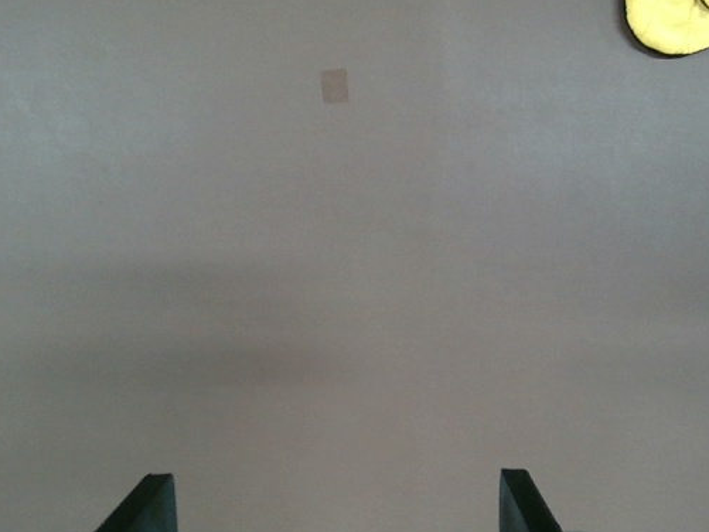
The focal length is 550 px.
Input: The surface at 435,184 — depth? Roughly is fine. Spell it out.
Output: fifty-two centimetres
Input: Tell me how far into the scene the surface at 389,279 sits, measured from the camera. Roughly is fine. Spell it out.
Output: fifty-four centimetres
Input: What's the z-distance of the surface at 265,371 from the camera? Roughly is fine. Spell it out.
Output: fifty-six centimetres
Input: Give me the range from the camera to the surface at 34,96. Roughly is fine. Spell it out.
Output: fifty-three centimetres
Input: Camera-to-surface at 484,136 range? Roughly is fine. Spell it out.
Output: fifty-one centimetres
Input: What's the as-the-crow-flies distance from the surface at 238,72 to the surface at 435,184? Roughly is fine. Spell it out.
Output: twenty-one centimetres
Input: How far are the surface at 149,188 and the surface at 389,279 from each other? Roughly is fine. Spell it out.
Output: twenty-five centimetres
